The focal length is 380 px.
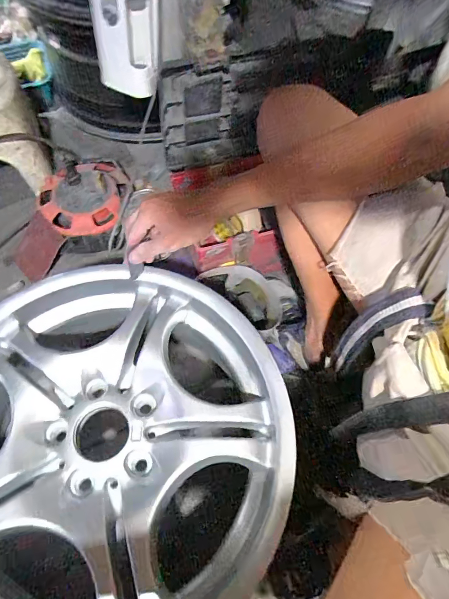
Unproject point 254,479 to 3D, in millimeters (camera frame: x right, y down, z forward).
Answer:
(34, 219, 471)

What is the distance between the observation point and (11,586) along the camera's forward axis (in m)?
0.41

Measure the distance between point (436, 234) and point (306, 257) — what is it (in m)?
0.20

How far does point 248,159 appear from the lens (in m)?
0.76

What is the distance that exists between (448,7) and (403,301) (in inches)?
40.04

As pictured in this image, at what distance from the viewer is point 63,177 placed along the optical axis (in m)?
0.77

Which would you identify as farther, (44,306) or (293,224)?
(293,224)

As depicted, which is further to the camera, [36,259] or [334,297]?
[36,259]

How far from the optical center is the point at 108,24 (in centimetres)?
51.5

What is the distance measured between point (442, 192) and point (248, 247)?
32.1cm

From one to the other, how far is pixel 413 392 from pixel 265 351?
19.6 cm

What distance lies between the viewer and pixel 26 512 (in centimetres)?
40.3

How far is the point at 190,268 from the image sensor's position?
763 mm

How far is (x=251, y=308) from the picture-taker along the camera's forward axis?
739 mm

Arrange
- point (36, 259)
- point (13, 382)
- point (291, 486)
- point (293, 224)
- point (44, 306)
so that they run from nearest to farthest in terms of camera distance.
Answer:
1. point (291, 486)
2. point (13, 382)
3. point (44, 306)
4. point (293, 224)
5. point (36, 259)

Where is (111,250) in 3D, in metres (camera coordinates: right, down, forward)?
(-0.242, -0.105, 0.783)

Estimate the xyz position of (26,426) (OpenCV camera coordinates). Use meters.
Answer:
(-0.244, 0.154, 0.451)

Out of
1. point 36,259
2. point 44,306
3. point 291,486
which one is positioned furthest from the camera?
point 36,259

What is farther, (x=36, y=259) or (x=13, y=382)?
(x=36, y=259)

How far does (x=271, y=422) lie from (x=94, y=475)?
22.5cm

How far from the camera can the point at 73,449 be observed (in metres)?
0.45

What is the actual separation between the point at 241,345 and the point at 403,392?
22.1cm

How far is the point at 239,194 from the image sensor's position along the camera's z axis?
44.1 cm
